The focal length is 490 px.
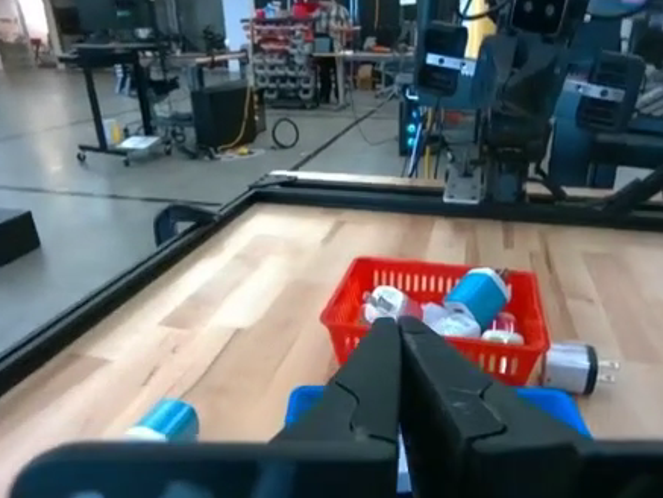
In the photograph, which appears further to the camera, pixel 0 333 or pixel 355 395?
pixel 0 333

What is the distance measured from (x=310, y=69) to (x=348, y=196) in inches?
188.59

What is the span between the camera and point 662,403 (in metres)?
0.331

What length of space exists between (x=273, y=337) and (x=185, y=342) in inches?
2.90

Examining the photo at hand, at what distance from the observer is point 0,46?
5088mm

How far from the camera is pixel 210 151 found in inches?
165.92

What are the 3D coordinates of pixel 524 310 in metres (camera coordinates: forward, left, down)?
(0.378, -0.151, 0.048)

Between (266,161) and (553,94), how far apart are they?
3.690 m

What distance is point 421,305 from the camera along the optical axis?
395mm

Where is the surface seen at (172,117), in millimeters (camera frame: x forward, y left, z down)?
(4308, 1375, -1136)

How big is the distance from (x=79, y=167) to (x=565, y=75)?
4265 mm

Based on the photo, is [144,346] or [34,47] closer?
[144,346]

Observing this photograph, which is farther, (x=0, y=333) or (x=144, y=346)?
(x=0, y=333)

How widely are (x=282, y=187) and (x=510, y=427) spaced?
0.720m

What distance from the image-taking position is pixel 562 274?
509 millimetres

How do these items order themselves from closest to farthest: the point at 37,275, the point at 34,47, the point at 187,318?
the point at 187,318
the point at 37,275
the point at 34,47

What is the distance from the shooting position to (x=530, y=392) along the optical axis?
267 mm

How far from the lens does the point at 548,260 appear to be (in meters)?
0.540

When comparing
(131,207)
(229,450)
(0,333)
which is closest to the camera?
(229,450)

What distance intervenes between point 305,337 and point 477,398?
35.9cm

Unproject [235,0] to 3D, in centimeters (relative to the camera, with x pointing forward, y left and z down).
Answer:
(484.9, 93.5, -243.4)

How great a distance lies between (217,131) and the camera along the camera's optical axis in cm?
415.4

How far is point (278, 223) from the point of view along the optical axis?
0.664 m
